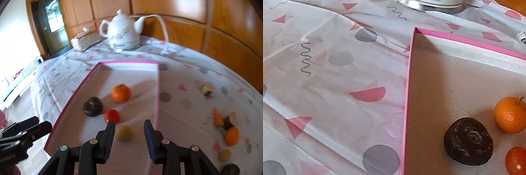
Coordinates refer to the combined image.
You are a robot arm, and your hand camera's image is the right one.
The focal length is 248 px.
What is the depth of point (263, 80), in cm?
22.5
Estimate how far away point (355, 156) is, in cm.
19.6
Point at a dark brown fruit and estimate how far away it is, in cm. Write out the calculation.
Position in the image: (468, 141)
Opposite edges: (443, 141), (492, 141)
Apparent span = 492 - 443 = 49 px
Real span ~ 4.3 cm
Distance from the camera = focal length * real span / apparent span = 248 * 4.3 / 49 = 21.8 cm
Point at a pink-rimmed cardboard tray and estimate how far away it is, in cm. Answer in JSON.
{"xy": [407, 126], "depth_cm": 19.2}
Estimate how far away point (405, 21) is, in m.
0.361
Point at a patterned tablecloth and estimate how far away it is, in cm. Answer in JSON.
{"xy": [280, 70], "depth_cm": 24.2}
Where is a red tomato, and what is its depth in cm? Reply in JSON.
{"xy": [519, 162], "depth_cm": 20.4}
